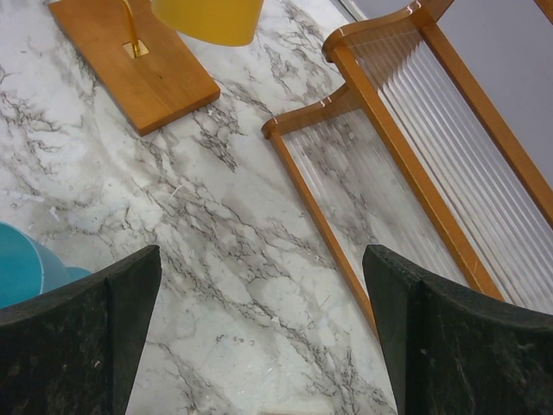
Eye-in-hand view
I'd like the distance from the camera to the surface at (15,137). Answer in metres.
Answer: Approx. 0.389 m
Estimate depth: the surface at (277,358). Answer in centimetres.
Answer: Approx. 37.9 cm
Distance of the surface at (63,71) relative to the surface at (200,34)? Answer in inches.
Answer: Approx. 11.7 in
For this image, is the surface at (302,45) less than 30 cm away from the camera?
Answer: No
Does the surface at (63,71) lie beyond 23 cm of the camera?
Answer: Yes
